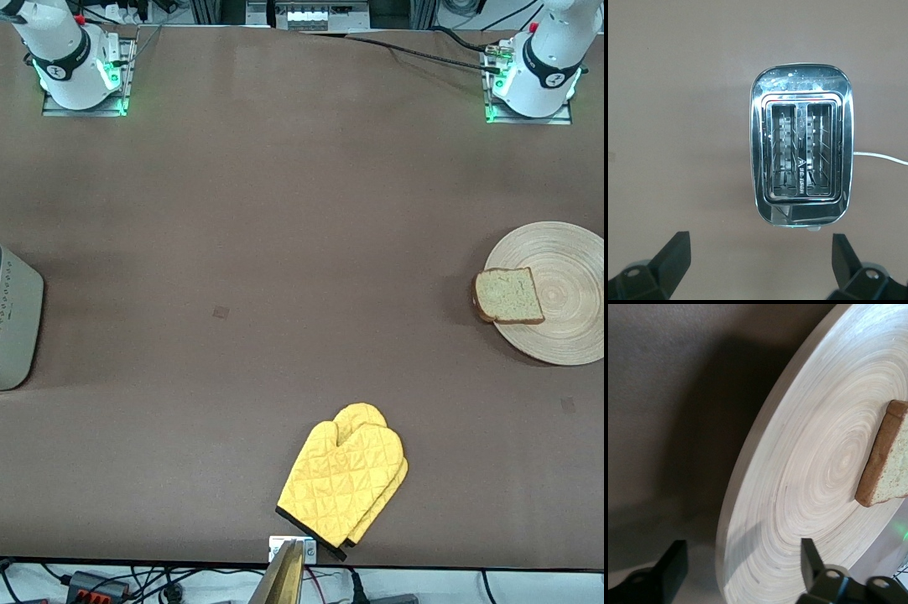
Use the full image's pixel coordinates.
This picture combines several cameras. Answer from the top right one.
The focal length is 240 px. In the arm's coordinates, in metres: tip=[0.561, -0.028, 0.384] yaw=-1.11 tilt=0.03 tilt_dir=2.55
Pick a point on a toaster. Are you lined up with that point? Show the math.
Toaster: pixel (800, 153)
Spot straight below the gripper: (775, 171)
Error right in the picture: about 0.039 m
Error up in the picture: about 0.029 m
Picture right, in the arm's axes = (cos(yaw), sin(yaw)) = (cos(-1.11), sin(-1.11)) = (0.445, -0.896)
Picture up, in the arm's axes = (-sin(yaw), cos(yaw)) = (0.896, 0.445)
Move = error right * picture right + error up * picture up = 0.039 * (0.445, -0.896) + 0.029 * (0.896, 0.445) = (0.043, -0.022) m
Target = tip + move = (0.561, -0.028) + (0.043, -0.022) = (0.604, -0.050) m
Length of the move = sqrt(0.043^2 + (-0.022)^2) = 0.048 m
Lined up (within 0.02 m)? 0.048 >= 0.02, so no
